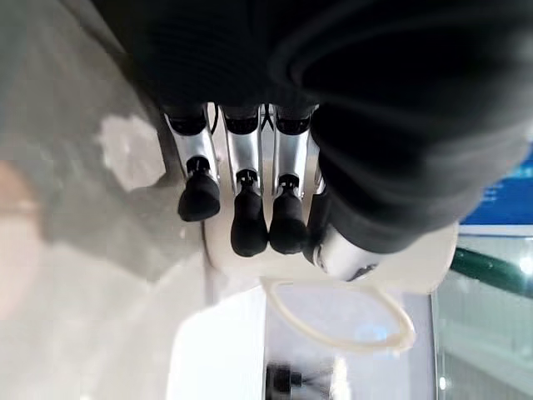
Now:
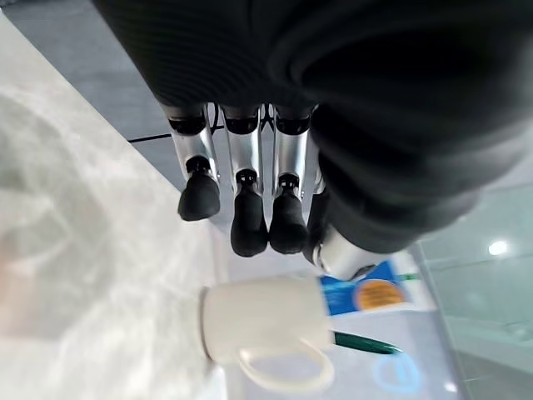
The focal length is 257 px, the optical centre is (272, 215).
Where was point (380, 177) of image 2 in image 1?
on the gripper
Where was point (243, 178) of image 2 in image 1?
on the gripper
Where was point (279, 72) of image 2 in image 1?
on the gripper
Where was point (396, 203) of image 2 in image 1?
on the gripper
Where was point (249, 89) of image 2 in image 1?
on the gripper
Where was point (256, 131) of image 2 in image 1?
on the gripper
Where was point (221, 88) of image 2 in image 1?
on the gripper
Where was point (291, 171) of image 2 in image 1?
on the gripper
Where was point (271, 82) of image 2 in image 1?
on the gripper
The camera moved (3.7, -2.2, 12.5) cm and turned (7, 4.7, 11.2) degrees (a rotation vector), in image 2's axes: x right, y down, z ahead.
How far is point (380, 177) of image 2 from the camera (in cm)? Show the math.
In image 1: it moves with the camera, so can't triangulate
Depth by eye: about 5.8 cm
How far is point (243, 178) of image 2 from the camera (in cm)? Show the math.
In image 1: it moves with the camera, so can't triangulate
Depth by eye: about 15.8 cm
